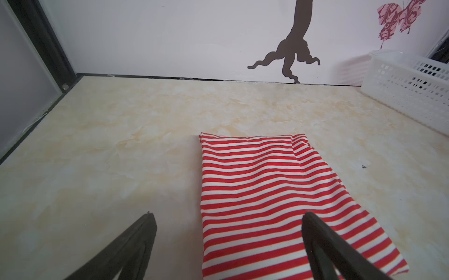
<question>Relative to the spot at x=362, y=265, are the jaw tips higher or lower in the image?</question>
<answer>higher</answer>
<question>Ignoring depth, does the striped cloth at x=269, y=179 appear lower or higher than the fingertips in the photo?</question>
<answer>higher</answer>
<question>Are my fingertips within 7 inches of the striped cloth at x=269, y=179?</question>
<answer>yes</answer>
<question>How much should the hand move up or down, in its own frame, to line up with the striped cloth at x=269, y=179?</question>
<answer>down: 2.4 inches</answer>
